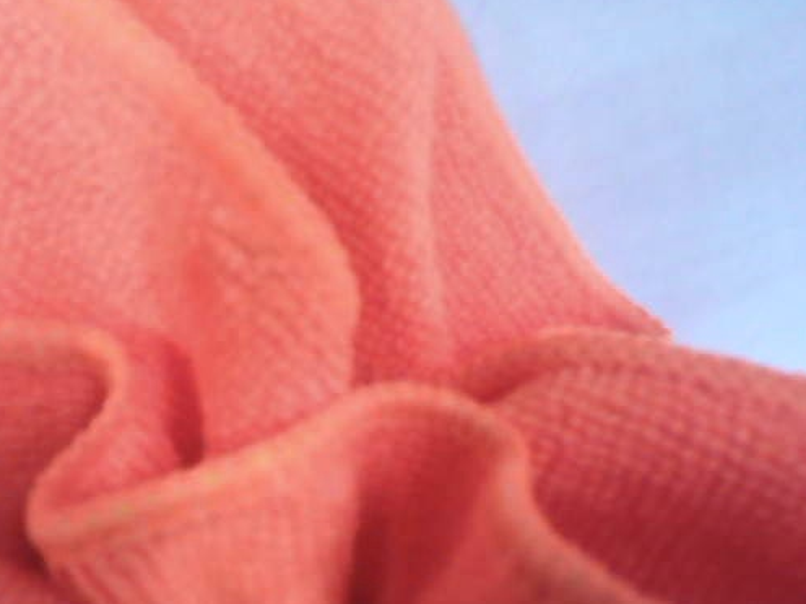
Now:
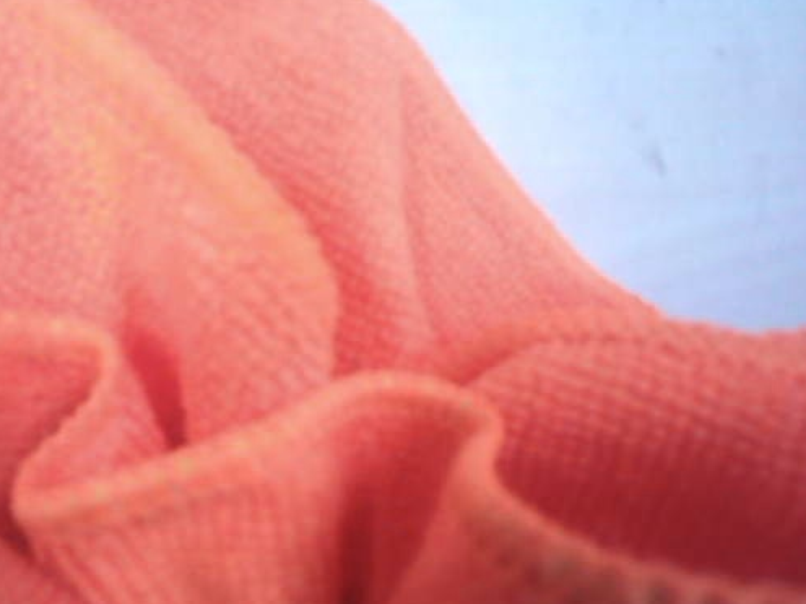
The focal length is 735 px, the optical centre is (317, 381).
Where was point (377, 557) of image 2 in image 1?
moved
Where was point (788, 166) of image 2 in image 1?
out of view
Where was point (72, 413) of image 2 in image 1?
moved
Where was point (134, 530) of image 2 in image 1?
moved
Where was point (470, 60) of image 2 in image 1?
out of view
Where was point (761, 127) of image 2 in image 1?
out of view
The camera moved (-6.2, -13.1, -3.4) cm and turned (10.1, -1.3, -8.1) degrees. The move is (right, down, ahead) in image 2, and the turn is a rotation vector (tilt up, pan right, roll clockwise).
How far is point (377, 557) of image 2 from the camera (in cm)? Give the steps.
In image 1: it moved, so can't triangulate
Estimated depth ~ 8.2 cm
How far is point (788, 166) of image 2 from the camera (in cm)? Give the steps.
In image 1: out of view, so can't triangulate
Estimated depth ~ 12.4 cm
